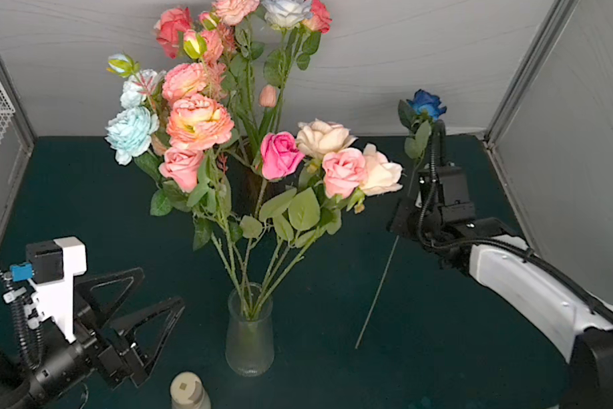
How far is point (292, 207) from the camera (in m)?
0.646
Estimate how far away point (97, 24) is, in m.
1.044
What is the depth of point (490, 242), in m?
0.613
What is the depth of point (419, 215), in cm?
78.9
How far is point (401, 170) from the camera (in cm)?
62.4
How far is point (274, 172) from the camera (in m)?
0.599
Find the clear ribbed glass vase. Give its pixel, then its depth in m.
(249, 346), 0.825 m
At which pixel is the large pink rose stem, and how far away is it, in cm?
(173, 23), 83.2 cm
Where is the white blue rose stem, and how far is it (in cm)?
(284, 9), 77.4 cm
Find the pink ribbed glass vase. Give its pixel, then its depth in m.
(240, 180), 0.678 m
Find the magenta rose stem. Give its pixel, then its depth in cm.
(282, 154), 58.3 cm
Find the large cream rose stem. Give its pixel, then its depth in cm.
(382, 177), 61.6 cm
